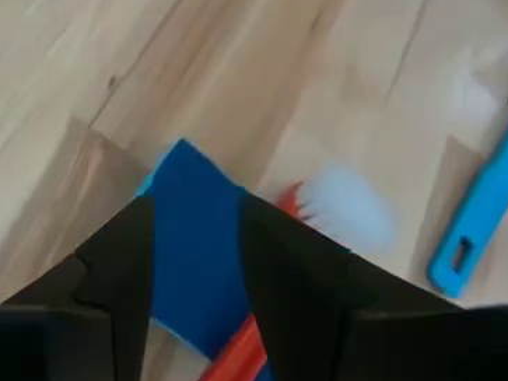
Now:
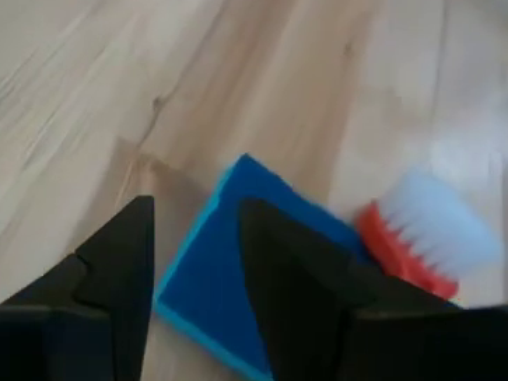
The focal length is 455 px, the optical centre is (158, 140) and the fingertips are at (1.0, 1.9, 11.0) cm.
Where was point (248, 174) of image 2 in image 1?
[183, 157]
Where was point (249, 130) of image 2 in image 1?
[198, 109]
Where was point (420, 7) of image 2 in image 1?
out of view
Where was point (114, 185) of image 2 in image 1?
[64, 162]
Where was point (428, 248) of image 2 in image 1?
[333, 233]
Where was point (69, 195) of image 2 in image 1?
[24, 171]
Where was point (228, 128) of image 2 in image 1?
[178, 107]
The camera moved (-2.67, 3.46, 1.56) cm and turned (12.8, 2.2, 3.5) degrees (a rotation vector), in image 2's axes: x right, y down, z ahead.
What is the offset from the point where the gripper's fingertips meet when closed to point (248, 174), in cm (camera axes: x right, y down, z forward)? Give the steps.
In image 1: (183, 157)
Lens distortion: small
With the camera's turn undone = (183, 157) rotated by (-12.8, -2.2, -3.5) degrees = (170, 260)
Shift in y = 260 - 174 = 86 px
Pixels from centre = 260 - 140 = 120 px
Depth = (focal length * move down - pixels from centre * move ahead) / shift = (455 * 3.46 - 120 * 1.56) / 86 = (1574.3 - 187.2) / 86 = 1387.1 / 86 = 16.1 cm
Right of the camera = (x - centre x) * depth / focal length = (248 - 158) * 16.1 / 455 = 3.2 cm
Down from the camera = (y - centre y) * depth / focal length = (174 - 140) * 16.1 / 455 = 1.2 cm
From the fingertips = (right, down, depth) - fingertips = (3.2, 1.2, 16.1) - (1.0, 1.9, 11.0) = (2.2, -0.7, 5.1) cm
Would the fingertips close on that exact spot? no
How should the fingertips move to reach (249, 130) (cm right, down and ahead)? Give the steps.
In image 1: (198, 109)
Lens distortion: small
With the camera's turn undone = (198, 109) rotated by (-12.8, -2.2, -3.5) degrees = (182, 209)
Shift in y = 209 - 130 = 79 px
Pixels from centre = 209 - 140 = 69 px
Depth = (focal length * move down - pixels from centre * move ahead) / shift = (455 * 3.46 - 69 * 1.56) / 79 = (1574.3 - 107.64) / 79 = 1466.66 / 79 = 18.6 cm
Right of the camera = (x - centre x) * depth / focal length = (249 - 158) * 18.6 / 455 = 3.7 cm
Down from the camera = (y - centre y) * depth / focal length = (130 - 140) * 18.6 / 455 = -0.4 cm
From the fingertips = (right, down, depth) - fingertips = (3.7, -0.4, 18.6) - (1.0, 1.9, 11.0) = (2.7, -2.3, 7.6) cm
Would the fingertips close on that exact spot? no
